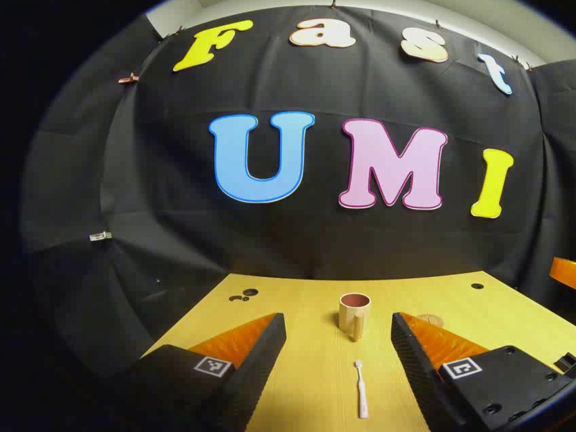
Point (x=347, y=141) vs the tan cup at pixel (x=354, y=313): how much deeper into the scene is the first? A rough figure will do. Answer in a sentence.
Point (x=347, y=141) sits deeper in the scene than the tan cup at pixel (x=354, y=313), by 16 cm.

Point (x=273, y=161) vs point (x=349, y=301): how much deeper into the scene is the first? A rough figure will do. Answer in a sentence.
Point (x=273, y=161) sits deeper in the scene than point (x=349, y=301), by 15 cm.

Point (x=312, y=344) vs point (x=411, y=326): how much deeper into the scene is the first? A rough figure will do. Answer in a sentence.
Point (x=312, y=344) sits deeper in the scene than point (x=411, y=326), by 31 cm.

